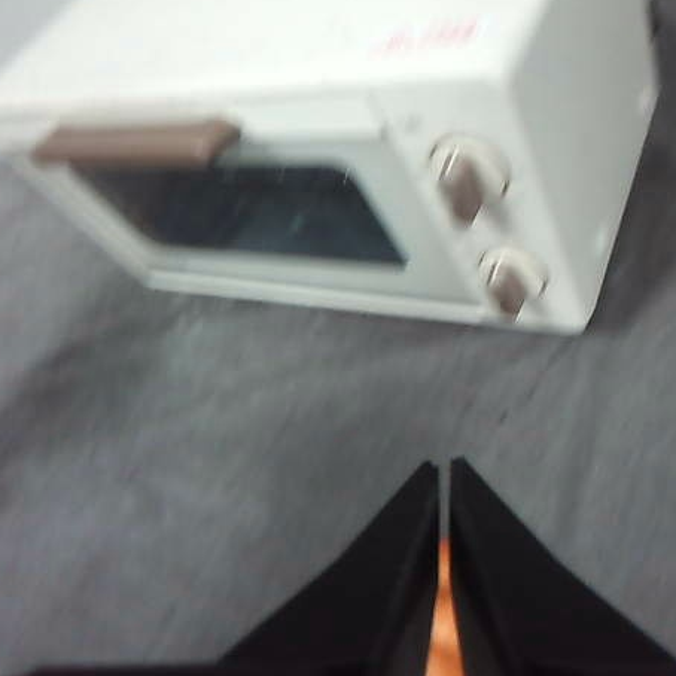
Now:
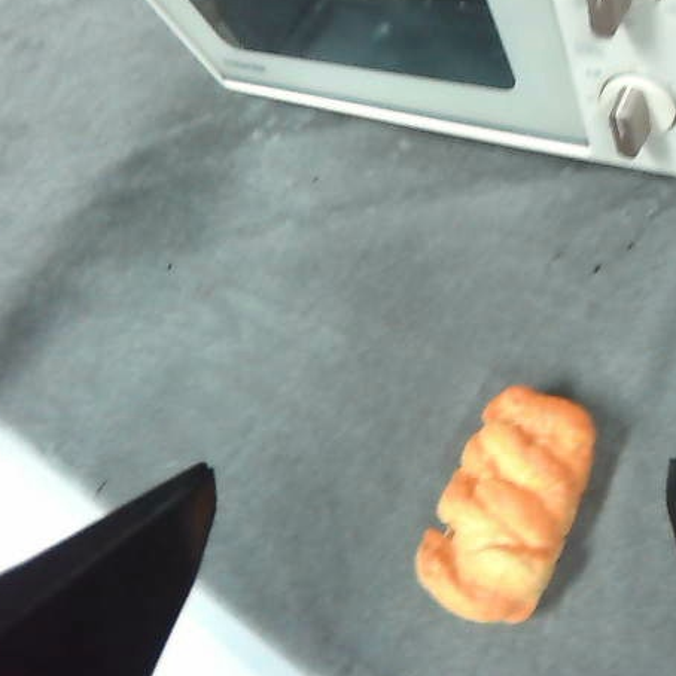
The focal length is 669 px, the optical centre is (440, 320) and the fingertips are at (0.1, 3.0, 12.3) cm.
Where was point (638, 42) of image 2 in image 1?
[498, 226]
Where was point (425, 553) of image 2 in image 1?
out of view
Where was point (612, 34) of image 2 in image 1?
[471, 223]
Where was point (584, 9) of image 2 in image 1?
[446, 206]
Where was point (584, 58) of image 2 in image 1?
[456, 241]
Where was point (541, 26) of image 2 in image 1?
[418, 217]
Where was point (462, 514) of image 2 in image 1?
out of view
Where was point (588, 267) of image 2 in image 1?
[495, 417]
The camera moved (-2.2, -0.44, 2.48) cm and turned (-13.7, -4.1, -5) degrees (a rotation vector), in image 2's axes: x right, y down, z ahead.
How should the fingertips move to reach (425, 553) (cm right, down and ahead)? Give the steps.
Match in image 1: out of view, so can't triangulate
Estimated depth ≈ 29.9 cm
Right of the camera = (x - centre x) × depth / focal length = (425 - 440) × 29.9 / 669 = -0.7 cm
Down from the camera = (y - centre y) × depth / focal length = (553 - 320) × 29.9 / 669 = 10.4 cm
From the fingertips = (right, down, depth) - fingertips = (-0.7, 10.4, 29.9) - (0.1, 3.0, 12.3) = (-0.8, 7.4, 17.6) cm
If I closed now, would that point be between the fingertips? no
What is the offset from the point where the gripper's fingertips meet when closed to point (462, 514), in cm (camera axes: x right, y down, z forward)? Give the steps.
Match in image 1: out of view, so can't triangulate
Estimated depth ≈ 30.1 cm
Right of the camera = (x - centre x) × depth / focal length = (462 - 440) × 30.1 / 669 = 1.0 cm
Down from the camera = (y - centre y) × depth / focal length = (514 - 320) × 30.1 / 669 = 8.7 cm
From the fingertips = (right, down, depth) - fingertips = (1.0, 8.7, 30.1) - (0.1, 3.0, 12.3) = (0.9, 5.7, 17.8) cm
If I closed now, would that point be between the fingertips? no
